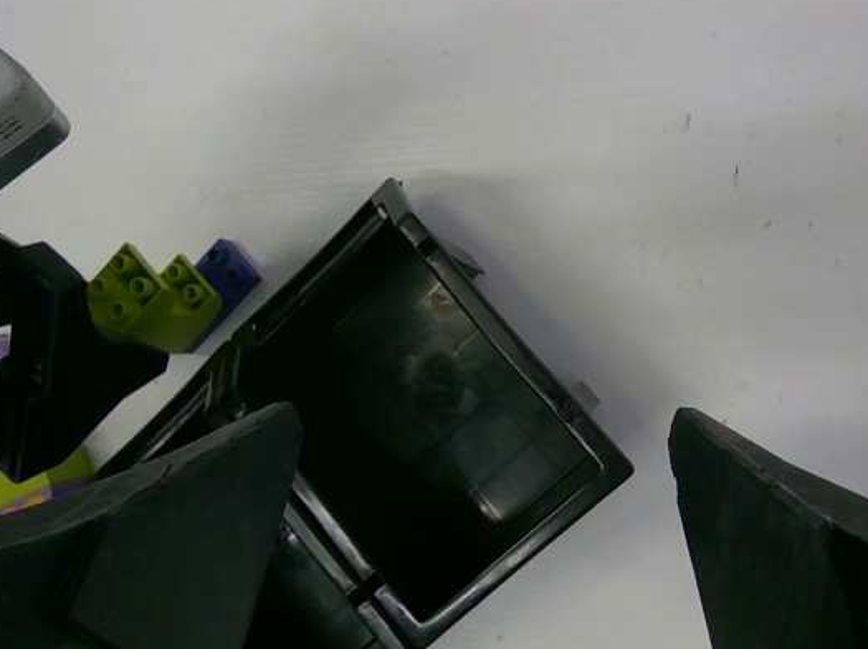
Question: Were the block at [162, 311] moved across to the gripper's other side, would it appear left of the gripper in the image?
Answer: no

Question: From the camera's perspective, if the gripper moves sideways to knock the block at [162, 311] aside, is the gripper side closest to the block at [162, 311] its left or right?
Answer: left

